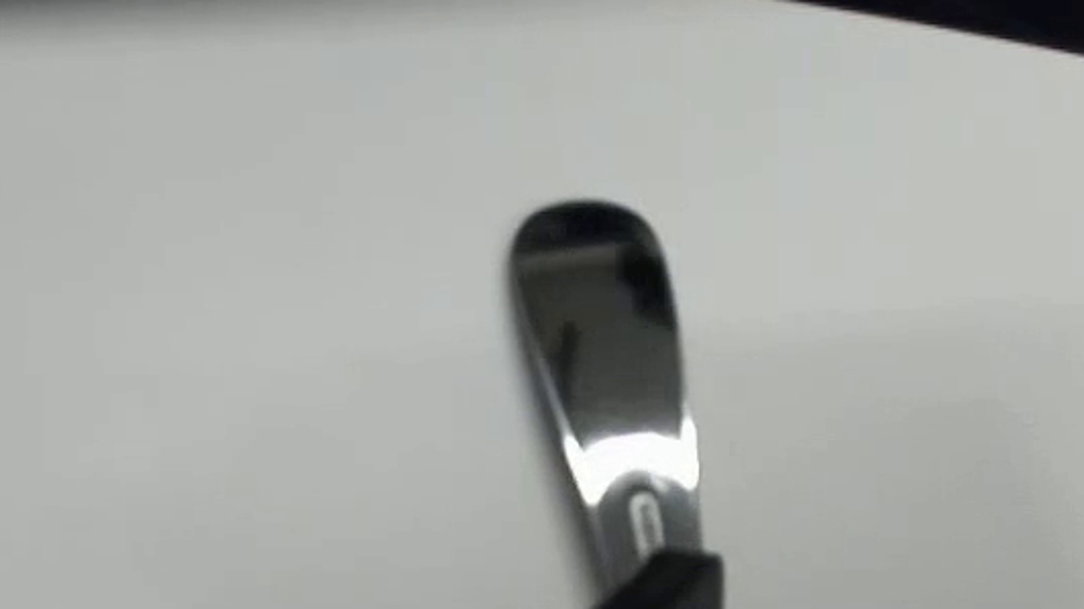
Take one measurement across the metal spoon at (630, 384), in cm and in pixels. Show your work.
True size ≈ 1.7 cm
Edges: (547, 406), (681, 372)
Size in the image = sqrt((681 - 547)^2 + (406 - 372)^2) = 138 px
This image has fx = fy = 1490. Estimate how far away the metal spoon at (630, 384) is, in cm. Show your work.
Depth = focal length * true size / size in the image = 1490 * 1.7 / 138 = 18.4 cm
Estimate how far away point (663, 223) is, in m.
0.188
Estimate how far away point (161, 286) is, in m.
0.167
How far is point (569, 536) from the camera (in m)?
0.171
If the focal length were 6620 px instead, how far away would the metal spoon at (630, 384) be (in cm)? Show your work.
Depth = focal length * true size / size in the image = 6620 * 1.7 / 138 = 81.6 cm
